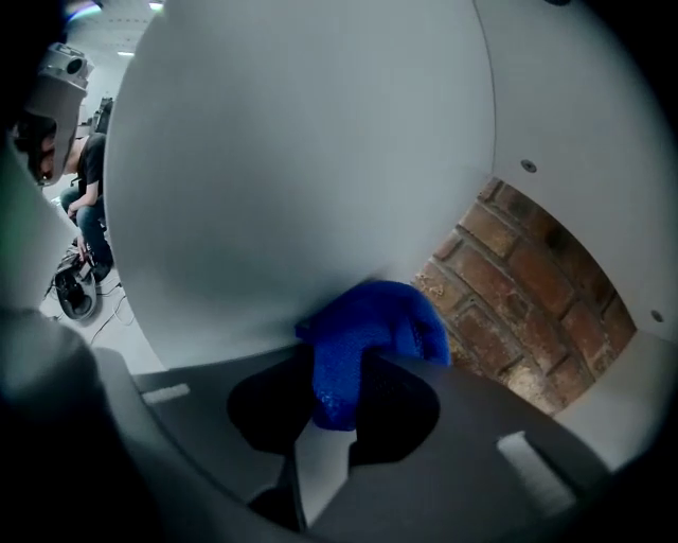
Which is more close to camera, the blue cloth @ (x=371, y=329) or the point at (x=446, y=266)?
the blue cloth @ (x=371, y=329)
i need the depth for the point at (x=459, y=171)
Give it in inches.
approx. 3 in
Say whether the point at (x=457, y=160) sits closer to the lens than the point at (x=481, y=336) does.
yep
